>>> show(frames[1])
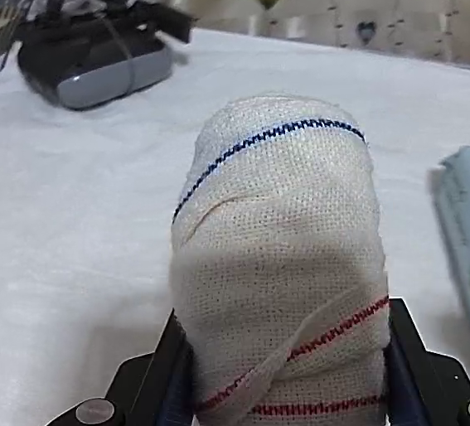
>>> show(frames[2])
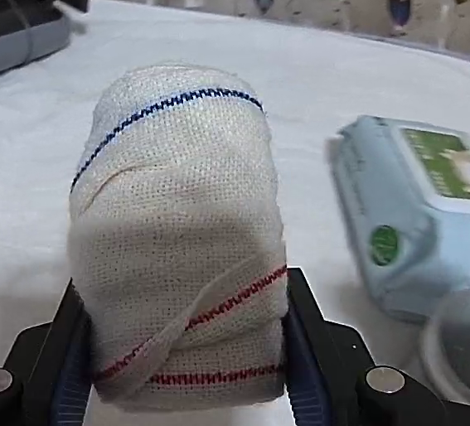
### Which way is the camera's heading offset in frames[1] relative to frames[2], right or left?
left

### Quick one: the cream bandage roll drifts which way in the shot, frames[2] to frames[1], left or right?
right

